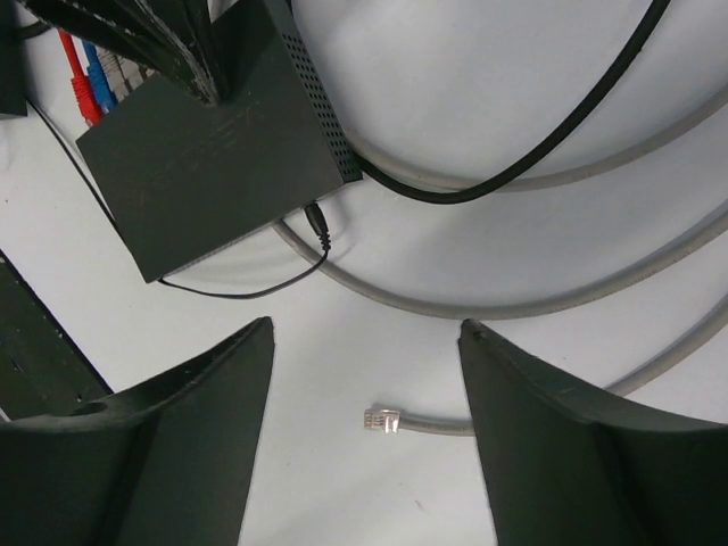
Input: If something struck the small black box at pixel x=190, y=175 on its right as seen in the photo, would the small black box at pixel x=190, y=175 move toward the edge or the middle of the frame?
A. the edge B. the middle
Output: A.
Input: If the small black box at pixel x=190, y=175 were pushed directly toward the centre of the photo, which way would it move in the image, left or right?
A. left B. right
Output: B.
